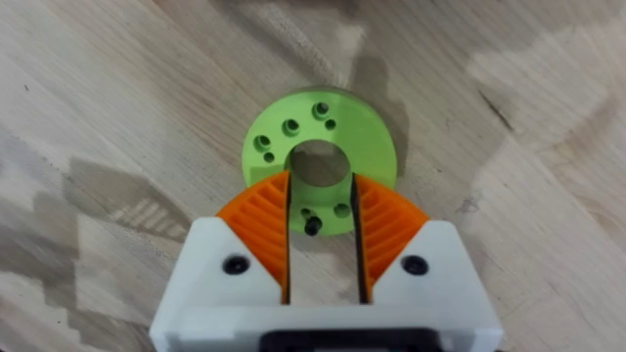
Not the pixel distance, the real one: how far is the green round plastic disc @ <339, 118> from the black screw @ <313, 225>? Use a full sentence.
As the crow flies, the green round plastic disc @ <339, 118> to the black screw @ <313, 225> is 0.059 meters.
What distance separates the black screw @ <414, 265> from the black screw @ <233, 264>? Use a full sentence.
The straight-line distance between the black screw @ <414, 265> and the black screw @ <233, 264> is 0.056 meters.
